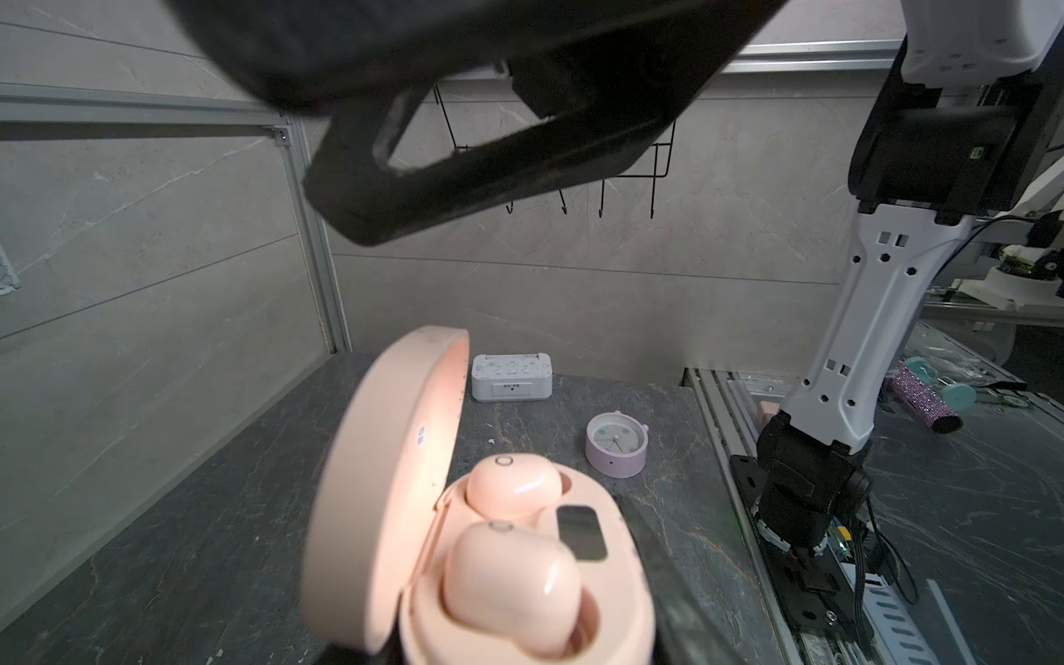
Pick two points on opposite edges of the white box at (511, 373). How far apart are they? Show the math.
Real size: about 7.7 cm
Opposite edges: (511, 354), (512, 400)
Size in the image = sqrt((512 - 511)^2 + (400 - 354)^2) = 46 px
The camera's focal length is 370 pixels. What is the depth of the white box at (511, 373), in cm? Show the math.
Distance from the camera = focal length * real size / size in the image = 370 * 7.7 / 46 = 61.9 cm
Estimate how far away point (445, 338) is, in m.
0.078
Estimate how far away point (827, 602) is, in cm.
35.3
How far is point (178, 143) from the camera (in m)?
0.499
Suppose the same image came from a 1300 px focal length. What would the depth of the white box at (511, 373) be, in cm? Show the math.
Distance from the camera = focal length * real size / size in the image = 1300 * 7.7 / 46 = 217.6 cm
